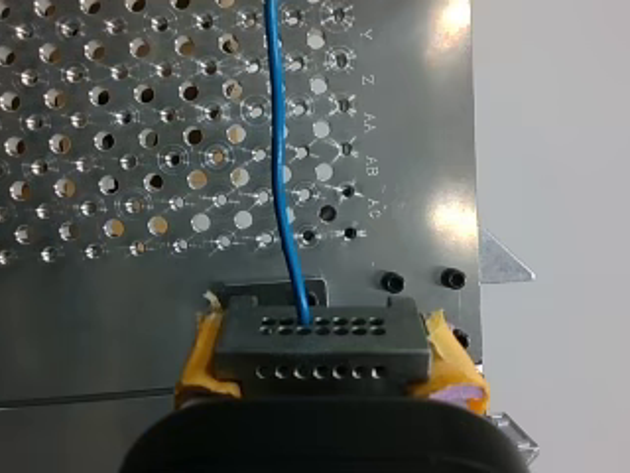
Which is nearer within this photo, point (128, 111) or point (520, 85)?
point (128, 111)

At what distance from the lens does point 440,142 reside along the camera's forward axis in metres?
0.281

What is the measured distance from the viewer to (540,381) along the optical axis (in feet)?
1.065

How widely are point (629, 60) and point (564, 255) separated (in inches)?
4.04

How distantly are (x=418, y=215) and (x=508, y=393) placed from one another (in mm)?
119

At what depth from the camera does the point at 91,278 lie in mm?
277

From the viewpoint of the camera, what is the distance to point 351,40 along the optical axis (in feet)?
0.904

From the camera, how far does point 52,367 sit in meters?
0.279

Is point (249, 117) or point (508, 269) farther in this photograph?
point (508, 269)

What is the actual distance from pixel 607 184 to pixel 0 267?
0.991 feet

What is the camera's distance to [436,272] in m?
0.286

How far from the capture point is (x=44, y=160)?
27.2 centimetres

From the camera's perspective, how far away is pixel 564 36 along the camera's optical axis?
0.298 m

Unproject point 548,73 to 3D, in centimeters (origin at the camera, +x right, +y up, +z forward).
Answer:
(11.6, 8.1, 30.0)

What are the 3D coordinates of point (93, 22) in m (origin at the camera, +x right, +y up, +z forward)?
(-0.099, 0.095, 0.269)

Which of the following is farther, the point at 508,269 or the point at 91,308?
the point at 508,269

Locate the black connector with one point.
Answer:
[321, 345]

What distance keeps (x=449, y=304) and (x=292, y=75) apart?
0.431 feet
